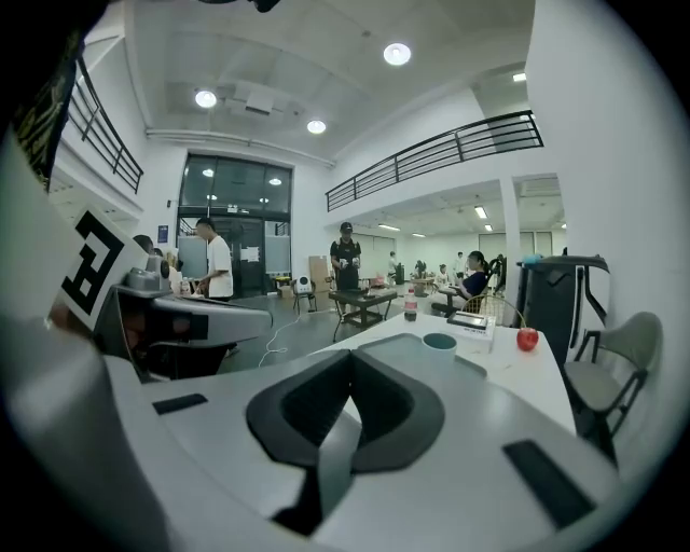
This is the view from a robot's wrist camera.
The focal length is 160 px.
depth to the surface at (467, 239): 5.20 m
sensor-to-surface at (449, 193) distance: 2.72 m
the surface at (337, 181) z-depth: 5.37 m
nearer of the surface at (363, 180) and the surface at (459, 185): the surface at (459, 185)
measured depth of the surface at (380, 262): 6.77 m
